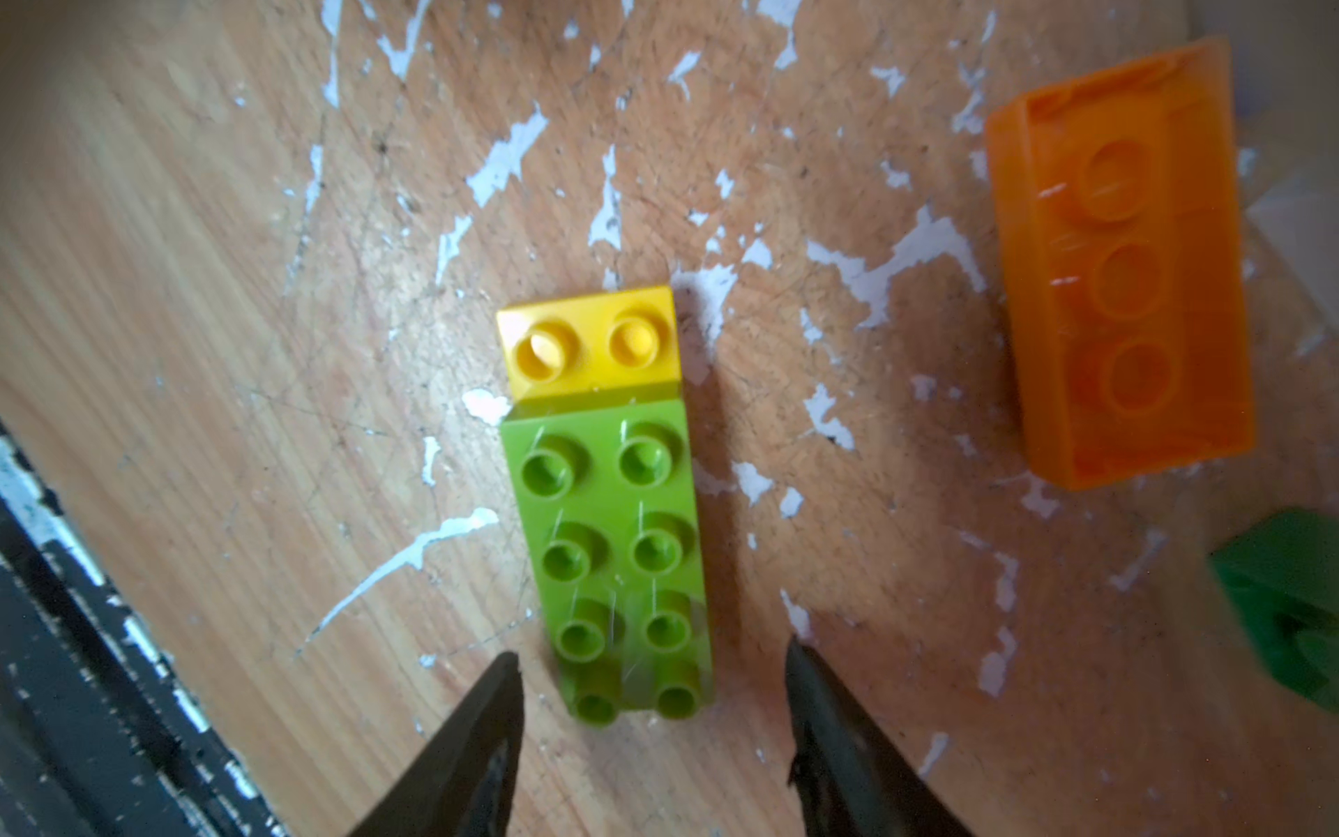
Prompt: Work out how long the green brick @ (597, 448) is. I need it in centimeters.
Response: ~6.1 cm

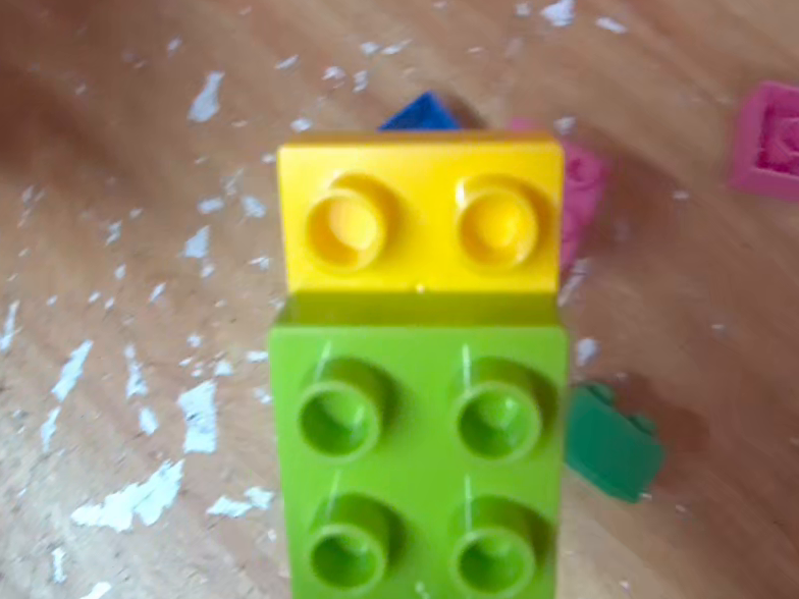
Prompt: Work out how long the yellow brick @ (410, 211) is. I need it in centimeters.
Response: ~3.2 cm

